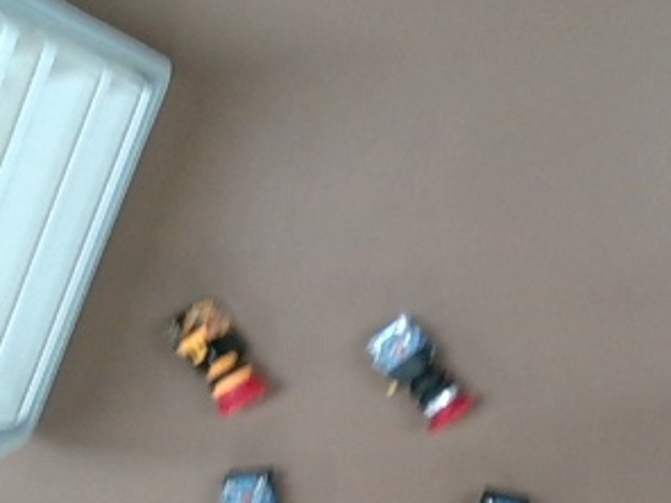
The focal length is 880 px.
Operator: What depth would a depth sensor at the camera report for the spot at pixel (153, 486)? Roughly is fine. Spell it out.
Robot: Six hundred forty-eight millimetres.
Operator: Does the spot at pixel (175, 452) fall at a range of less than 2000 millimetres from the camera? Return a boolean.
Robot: True
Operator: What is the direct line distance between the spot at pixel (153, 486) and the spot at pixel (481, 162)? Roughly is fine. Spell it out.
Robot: Three hundred thirty-three millimetres.
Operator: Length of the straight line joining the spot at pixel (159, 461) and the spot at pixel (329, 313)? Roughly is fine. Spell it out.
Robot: One hundred sixty-seven millimetres.
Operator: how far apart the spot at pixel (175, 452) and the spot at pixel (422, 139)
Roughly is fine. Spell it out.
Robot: Two hundred eighty-five millimetres.
